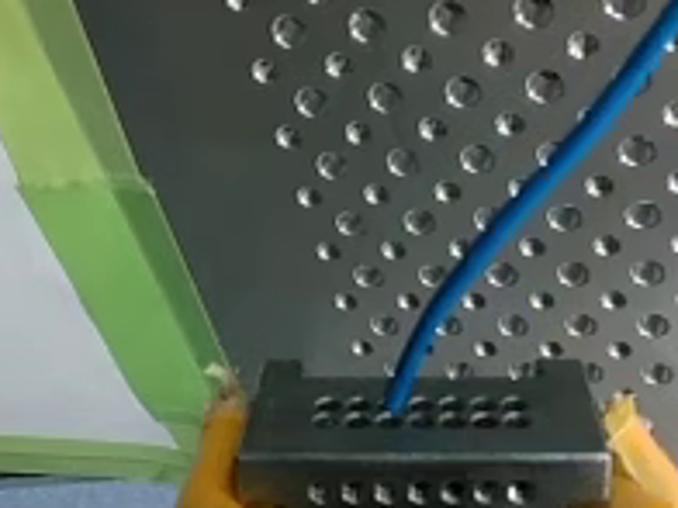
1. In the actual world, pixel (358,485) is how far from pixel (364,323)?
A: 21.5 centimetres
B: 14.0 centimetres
A: 21.5 centimetres
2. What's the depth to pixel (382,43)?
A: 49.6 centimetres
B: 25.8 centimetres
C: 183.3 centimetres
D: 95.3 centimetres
B: 25.8 centimetres
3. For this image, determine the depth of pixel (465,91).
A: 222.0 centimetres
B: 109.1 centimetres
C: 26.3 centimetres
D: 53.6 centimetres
C: 26.3 centimetres
